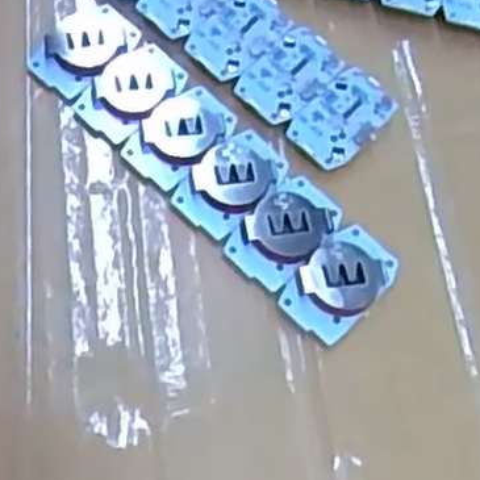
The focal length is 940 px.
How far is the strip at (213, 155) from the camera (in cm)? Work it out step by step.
Opposite edges: (57, 27), (367, 311)
Real size ≈ 10.7 cm
Size in the image = sqrt((367 - 57)^2 + (311 - 27)^2) = 420 px
Depth = focal length * real size / size in the image = 940 * 10.7 / 420 = 23.9 cm
